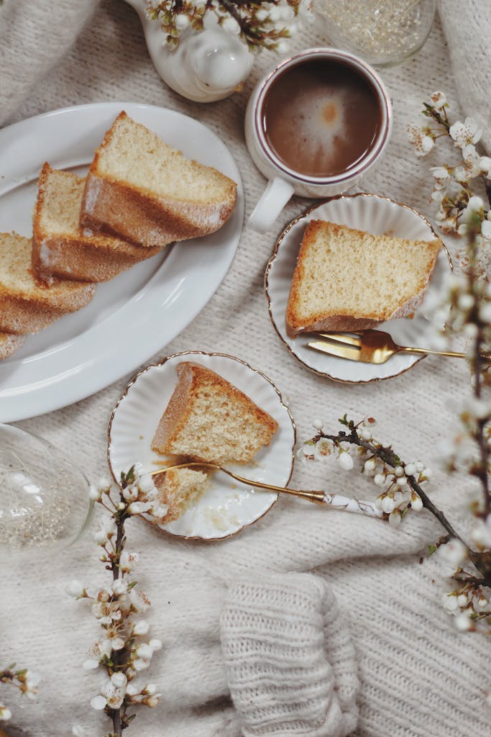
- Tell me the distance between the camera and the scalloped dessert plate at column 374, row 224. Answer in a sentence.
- It's roughly 737 mm from the lens.
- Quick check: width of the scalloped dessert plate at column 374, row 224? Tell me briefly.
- 123 mm, roughly.
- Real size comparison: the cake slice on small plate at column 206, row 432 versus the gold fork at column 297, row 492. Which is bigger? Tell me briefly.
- Probably the gold fork.
